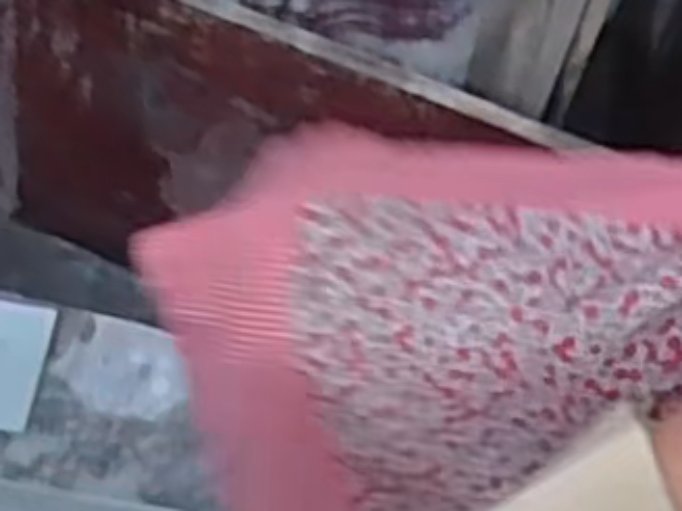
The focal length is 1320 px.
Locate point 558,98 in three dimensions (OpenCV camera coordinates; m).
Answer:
(0.162, -0.118, 0.998)

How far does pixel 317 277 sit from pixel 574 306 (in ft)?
0.30

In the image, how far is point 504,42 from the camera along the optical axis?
972mm

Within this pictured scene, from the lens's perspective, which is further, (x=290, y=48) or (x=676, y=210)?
(x=290, y=48)

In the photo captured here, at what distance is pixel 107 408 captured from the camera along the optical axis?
3.261 feet

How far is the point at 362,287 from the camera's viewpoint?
1.553 feet

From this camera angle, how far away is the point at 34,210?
1290 mm

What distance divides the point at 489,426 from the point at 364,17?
27.29 inches

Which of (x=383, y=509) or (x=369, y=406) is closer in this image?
(x=369, y=406)

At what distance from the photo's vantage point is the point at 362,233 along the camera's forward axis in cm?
47.9

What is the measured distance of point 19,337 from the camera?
1.00 meters

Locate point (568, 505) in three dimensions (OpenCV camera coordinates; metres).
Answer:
(0.066, 0.073, 0.394)

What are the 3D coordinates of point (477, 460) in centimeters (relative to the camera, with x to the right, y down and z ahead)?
(4.9, 7.3, 48.2)

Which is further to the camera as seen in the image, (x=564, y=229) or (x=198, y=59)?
(x=198, y=59)

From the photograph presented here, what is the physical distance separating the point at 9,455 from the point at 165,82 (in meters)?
0.32

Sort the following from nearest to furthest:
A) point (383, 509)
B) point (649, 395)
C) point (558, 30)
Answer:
point (649, 395) → point (383, 509) → point (558, 30)

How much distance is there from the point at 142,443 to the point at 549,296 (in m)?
0.58

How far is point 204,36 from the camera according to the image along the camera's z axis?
987mm

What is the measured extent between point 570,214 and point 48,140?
79.7 cm

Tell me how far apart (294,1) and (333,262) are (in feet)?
2.23

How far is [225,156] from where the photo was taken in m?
1.08

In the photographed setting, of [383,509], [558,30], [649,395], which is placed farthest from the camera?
[558,30]

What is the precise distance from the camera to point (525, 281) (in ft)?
1.50
